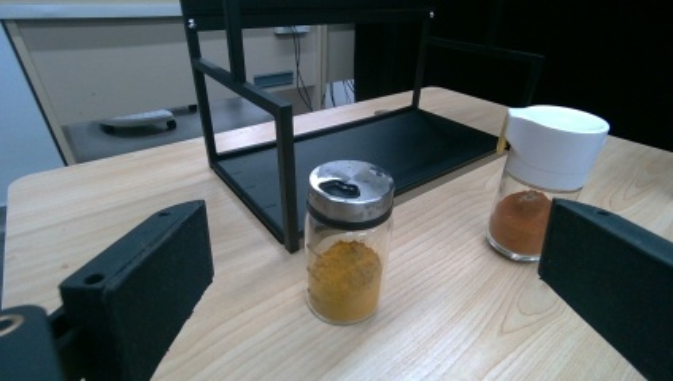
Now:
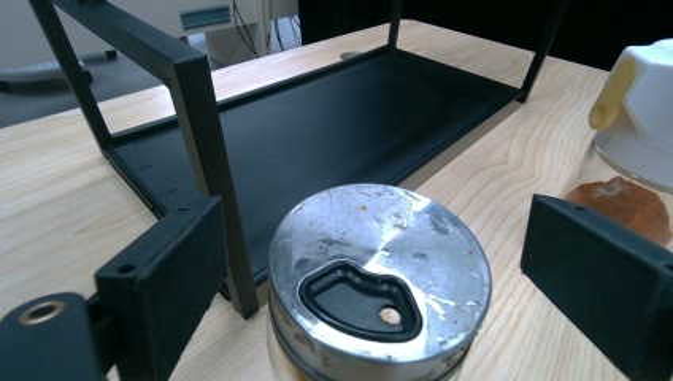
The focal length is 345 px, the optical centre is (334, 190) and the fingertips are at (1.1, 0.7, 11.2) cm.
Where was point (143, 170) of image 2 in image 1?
[235, 174]
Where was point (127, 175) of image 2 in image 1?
[226, 177]
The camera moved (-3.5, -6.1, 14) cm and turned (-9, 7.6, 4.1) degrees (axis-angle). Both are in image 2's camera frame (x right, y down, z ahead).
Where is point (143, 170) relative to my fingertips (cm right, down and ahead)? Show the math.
In image 1: (235, 174)
Lens distortion: small
With the camera's turn undone = (235, 174) rotated by (9, -7.6, -4.1) degrees = (178, 126)
Parallax in y = 126 - 170 = -44 px
Pixels from centre = 126 - 190 = -64 px
Depth = (focal length × move down - pixels from centre × move ahead) / parallax = (345 × (-6.1) - (-64) × 14) / (-44) = (-2104.5 - (-896)) / (-44) = -1208.5 / (-44) = 27.5 cm
Right of the camera ≈ -15.4 cm
Down from the camera ≈ -1.6 cm
Offset = (right, down, depth) - fingertips = (-15.4, -1.6, 27.5) - (1.1, 0.7, 11.2) = (-16.5, -2.3, 16.3) cm
Between the fingers? no
